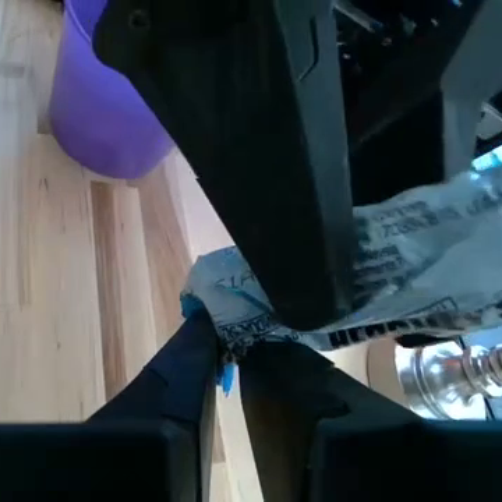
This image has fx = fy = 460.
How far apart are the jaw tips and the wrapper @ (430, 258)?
Approximately 4.6 cm

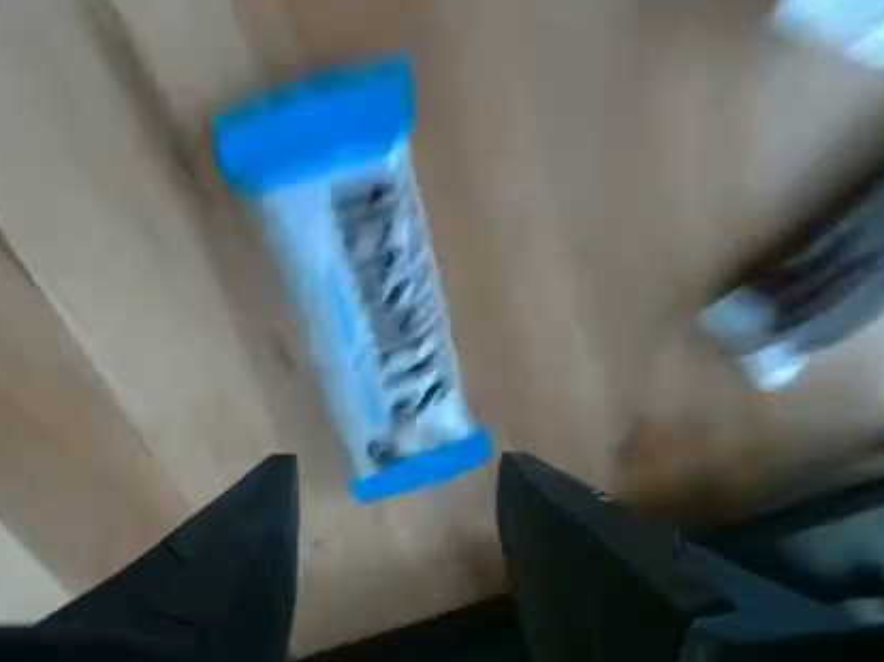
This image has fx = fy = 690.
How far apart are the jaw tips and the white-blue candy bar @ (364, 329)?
Approximately 4.0 cm

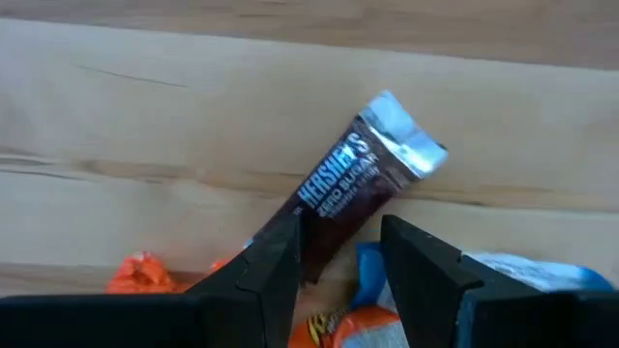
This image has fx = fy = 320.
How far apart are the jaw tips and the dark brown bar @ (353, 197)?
Approximately 1.3 cm

